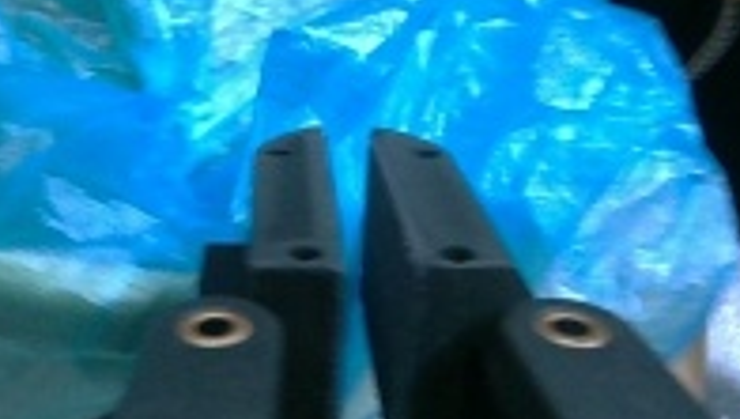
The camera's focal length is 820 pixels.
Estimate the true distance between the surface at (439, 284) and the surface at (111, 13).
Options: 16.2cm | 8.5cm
16.2cm

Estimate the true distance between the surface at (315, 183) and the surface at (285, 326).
2.3cm

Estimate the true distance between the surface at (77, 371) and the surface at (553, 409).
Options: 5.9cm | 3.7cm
5.9cm

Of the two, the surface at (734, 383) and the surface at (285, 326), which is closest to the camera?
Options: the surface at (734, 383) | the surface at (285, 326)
the surface at (285, 326)

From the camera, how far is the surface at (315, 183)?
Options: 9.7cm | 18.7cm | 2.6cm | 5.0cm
9.7cm

